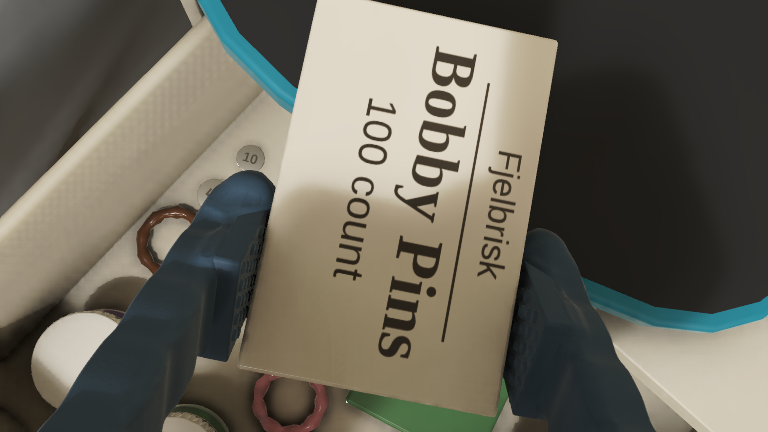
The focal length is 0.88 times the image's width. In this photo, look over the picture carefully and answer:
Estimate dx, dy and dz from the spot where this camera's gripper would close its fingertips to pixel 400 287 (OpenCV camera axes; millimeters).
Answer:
(3, 5, -23)

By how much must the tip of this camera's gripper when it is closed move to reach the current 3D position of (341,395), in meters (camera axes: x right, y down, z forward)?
(-0.027, 0.099, 0.244)

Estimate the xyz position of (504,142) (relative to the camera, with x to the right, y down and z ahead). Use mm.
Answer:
(28, -17, 160)

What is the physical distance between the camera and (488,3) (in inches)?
9.87

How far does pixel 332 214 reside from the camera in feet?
0.51

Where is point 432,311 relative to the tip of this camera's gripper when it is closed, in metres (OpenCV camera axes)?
(0.010, 0.010, -0.023)

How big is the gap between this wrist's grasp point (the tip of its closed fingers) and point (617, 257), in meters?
0.10

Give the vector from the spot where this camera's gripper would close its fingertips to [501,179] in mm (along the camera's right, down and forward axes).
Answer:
(27, -20, -18)

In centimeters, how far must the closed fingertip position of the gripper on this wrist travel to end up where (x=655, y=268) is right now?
11.5

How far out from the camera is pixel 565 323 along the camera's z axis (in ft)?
0.46

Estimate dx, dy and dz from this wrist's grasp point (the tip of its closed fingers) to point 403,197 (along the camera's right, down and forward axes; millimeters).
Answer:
(4, -16, -20)

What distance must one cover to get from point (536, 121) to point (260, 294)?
0.07m

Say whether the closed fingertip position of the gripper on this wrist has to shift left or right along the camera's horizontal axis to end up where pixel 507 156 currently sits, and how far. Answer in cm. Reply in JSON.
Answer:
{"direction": "right", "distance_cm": 2.8}

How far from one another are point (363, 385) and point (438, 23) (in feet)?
0.28

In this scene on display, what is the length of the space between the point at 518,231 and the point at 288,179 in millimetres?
54

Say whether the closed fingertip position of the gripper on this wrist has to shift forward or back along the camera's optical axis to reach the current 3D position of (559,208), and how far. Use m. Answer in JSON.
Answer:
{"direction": "forward", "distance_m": 0.065}

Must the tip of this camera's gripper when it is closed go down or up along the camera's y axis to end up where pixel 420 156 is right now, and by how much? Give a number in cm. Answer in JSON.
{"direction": "up", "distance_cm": 2.5}

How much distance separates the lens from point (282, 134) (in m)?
0.44

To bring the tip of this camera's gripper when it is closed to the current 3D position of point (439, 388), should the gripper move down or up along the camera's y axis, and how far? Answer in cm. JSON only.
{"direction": "down", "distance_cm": 2.7}

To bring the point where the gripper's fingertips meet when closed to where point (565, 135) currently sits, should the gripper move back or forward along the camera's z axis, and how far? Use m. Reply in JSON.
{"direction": "forward", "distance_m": 0.069}
